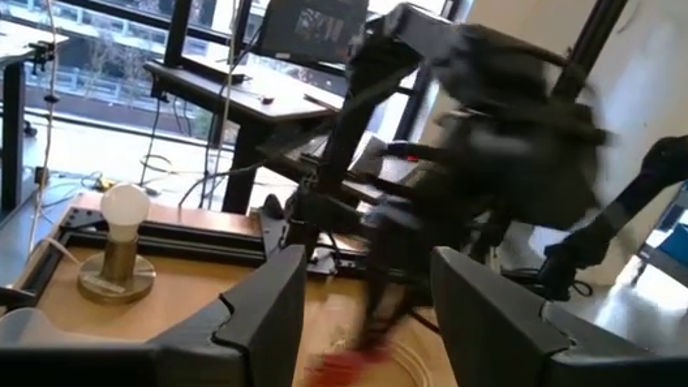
Q: Camera-to-spot at pixel (16, 41) range in m?
A: 1.71 metres
Q: Camera-to-spot at pixel (684, 87) range in m?
A: 2.79 metres
Q: Camera-to-spot at pixel (623, 65) range in m?
A: 3.03 metres
Q: Camera-to-spot at pixel (275, 138) range in m?
A: 1.13 metres
Q: Camera-to-spot at pixel (679, 72) range in m?
A: 2.81 metres
Q: Camera-to-spot at pixel (25, 166) range in m?
A: 2.23 metres
Q: Camera distance of the spot at pixel (605, 279) in m?
A: 3.38 metres
Q: distance between the spot at pixel (275, 138) and the spot at pixel (25, 166) in m?
A: 1.91 metres
